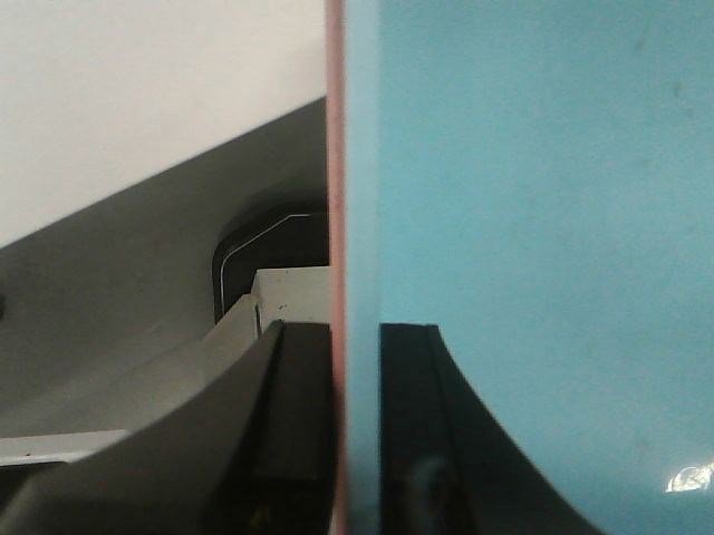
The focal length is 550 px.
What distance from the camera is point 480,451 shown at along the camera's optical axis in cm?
7.5

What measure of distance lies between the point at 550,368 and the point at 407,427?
0.432ft

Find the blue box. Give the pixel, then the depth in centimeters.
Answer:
(536, 167), 18.4 centimeters

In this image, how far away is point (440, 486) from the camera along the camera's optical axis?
71 millimetres

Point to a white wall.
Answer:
(146, 90)

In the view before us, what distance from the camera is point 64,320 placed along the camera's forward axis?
1083 millimetres

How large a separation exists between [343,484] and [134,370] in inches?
44.45

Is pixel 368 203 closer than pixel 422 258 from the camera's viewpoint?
Yes

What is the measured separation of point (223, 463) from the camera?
0.213 ft

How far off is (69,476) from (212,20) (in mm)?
291

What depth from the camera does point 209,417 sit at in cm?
7.5

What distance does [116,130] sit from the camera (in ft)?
1.012

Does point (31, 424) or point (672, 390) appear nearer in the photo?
point (672, 390)

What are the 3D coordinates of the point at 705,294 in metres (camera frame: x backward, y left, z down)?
(-0.189, -0.124, 0.018)

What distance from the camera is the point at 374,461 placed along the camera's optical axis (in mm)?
80

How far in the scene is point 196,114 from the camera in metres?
0.318

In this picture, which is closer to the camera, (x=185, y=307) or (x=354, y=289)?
(x=354, y=289)

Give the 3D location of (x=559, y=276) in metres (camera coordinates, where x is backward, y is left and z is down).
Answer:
(-0.190, -0.074, 0.012)

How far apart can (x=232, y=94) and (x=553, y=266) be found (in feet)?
0.687
